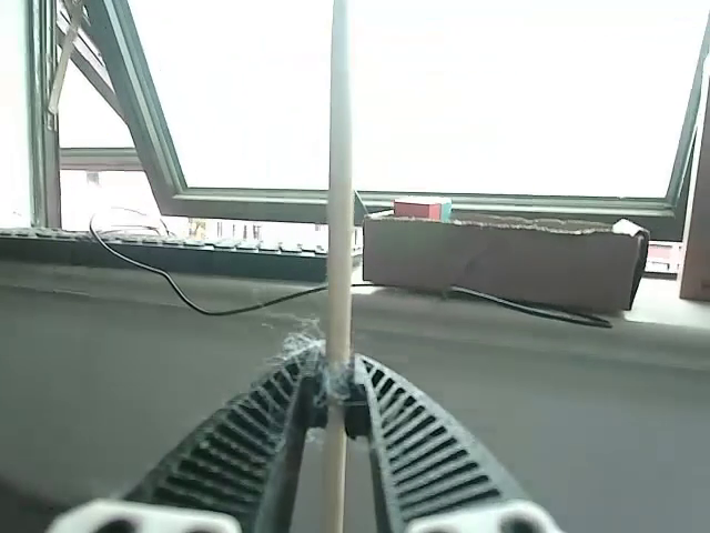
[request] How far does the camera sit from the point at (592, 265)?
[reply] 30.6 cm or so.
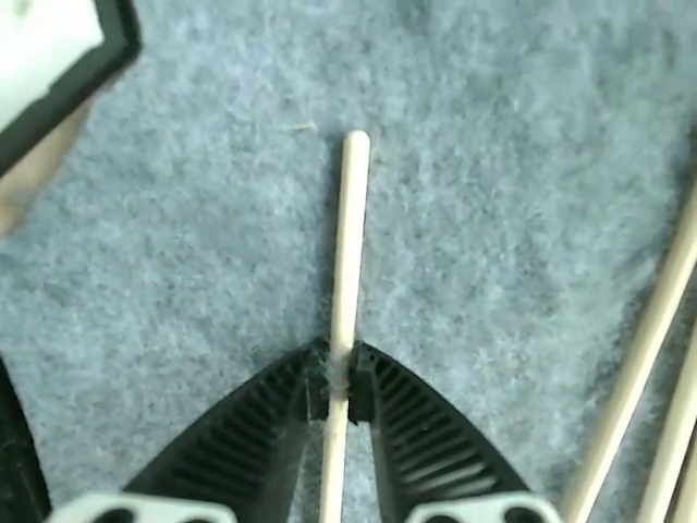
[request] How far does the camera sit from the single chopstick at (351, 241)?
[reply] 11.0 cm or so.
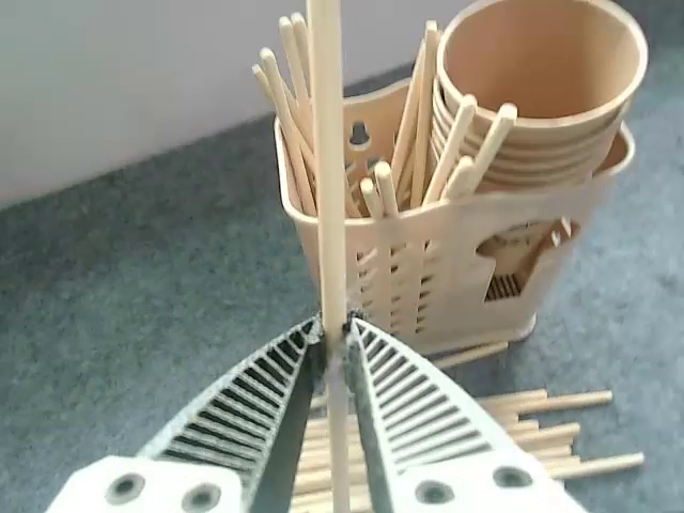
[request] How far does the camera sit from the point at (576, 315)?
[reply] 33.2 cm or so.
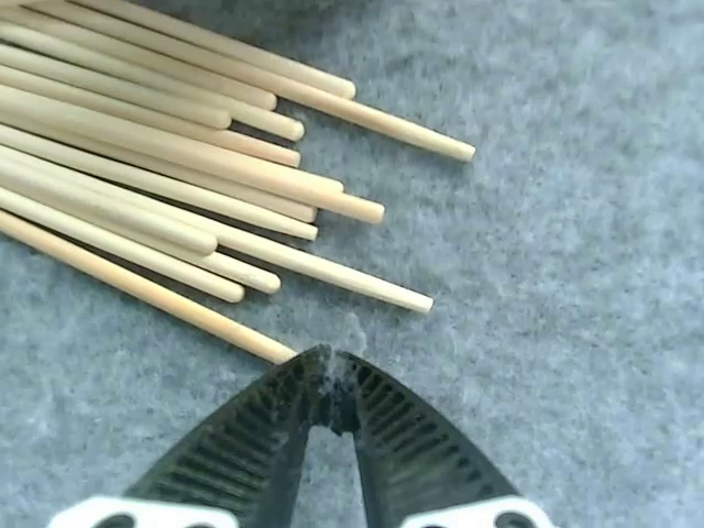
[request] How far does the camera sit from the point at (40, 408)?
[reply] 13.8 cm or so.
